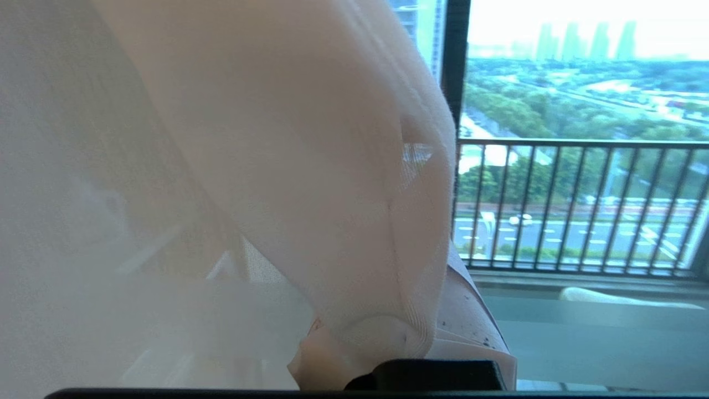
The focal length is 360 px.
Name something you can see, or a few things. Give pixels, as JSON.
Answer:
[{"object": "black-barred railing", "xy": [576, 204]}]

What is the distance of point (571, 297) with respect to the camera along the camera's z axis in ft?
2.83

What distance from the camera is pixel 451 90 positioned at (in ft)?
2.70

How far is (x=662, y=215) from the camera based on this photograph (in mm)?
837

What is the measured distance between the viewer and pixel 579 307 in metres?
0.87
